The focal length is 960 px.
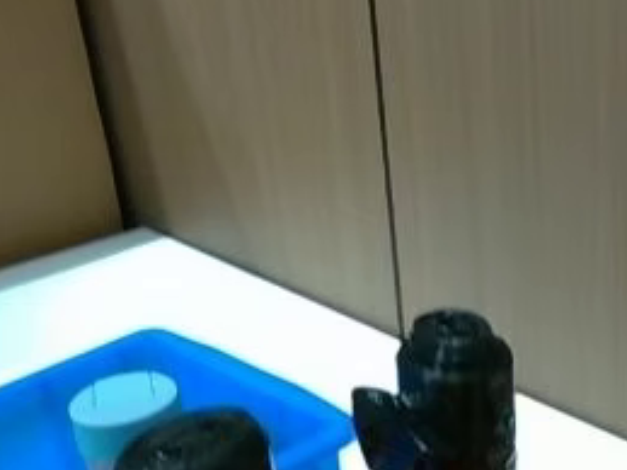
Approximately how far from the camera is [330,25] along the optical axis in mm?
643

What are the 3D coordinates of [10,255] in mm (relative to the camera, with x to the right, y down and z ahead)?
(-275, 21, 924)

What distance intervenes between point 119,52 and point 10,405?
0.471 meters

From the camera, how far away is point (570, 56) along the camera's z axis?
0.485m

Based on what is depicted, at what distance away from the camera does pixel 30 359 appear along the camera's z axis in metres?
0.718

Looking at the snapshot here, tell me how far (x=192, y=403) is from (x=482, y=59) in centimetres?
25.0

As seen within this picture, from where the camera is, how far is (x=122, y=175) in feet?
3.223

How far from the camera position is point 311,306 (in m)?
0.744

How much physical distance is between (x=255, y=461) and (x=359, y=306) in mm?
463

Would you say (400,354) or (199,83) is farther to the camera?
(199,83)

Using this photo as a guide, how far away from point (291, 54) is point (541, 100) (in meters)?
0.230

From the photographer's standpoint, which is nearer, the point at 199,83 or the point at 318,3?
the point at 318,3

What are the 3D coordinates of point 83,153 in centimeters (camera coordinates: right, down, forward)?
(-21.4, -7.4, 95.0)

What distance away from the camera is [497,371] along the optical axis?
29.6 centimetres

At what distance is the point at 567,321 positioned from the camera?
1.759 ft

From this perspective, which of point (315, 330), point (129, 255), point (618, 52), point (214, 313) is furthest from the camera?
point (129, 255)

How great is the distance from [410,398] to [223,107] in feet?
1.688

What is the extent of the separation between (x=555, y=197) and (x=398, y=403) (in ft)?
0.816

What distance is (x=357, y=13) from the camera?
61.7 cm

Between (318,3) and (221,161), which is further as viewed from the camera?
(221,161)

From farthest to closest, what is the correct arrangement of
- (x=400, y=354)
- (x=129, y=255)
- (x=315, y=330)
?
(x=129, y=255) → (x=315, y=330) → (x=400, y=354)

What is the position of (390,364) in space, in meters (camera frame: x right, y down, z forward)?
(0.053, 0.089, 0.647)

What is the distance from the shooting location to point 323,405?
1.500ft
